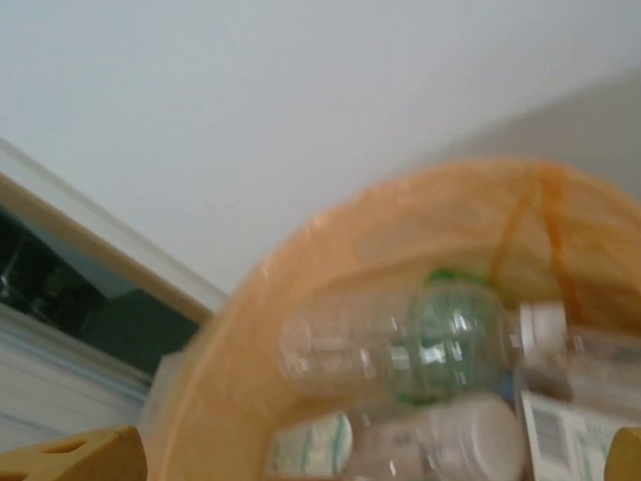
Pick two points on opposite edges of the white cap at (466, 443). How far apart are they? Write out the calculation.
Real span ≈ 3.9 cm
Endpoints: (435, 446), (521, 440)
Span in the image = √((521 - 435)² + (446 - 440)²) = 86 px
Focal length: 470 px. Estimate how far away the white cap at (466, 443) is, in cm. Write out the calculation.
Depth = focal length × real span / span in the image = 470 × 3.9 / 86 = 21.3 cm
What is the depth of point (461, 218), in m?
0.28
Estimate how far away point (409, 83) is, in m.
0.42
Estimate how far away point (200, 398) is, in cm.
27.6
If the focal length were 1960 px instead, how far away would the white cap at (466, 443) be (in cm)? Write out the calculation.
Depth = focal length × real span / span in the image = 1960 × 3.9 / 86 = 88.9 cm
